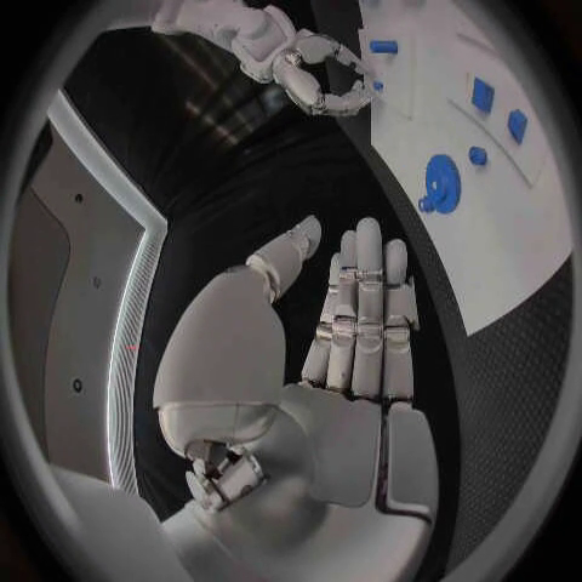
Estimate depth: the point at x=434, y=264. I'd estimate 21.2 cm.
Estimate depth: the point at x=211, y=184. I'd estimate 133.3 cm.
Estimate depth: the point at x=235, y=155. I'd estimate 116.8 cm.
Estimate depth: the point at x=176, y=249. I'd estimate 125.5 cm.
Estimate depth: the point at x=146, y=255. I'd estimate 120.8 cm.
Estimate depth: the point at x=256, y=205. I'd estimate 104.0 cm.
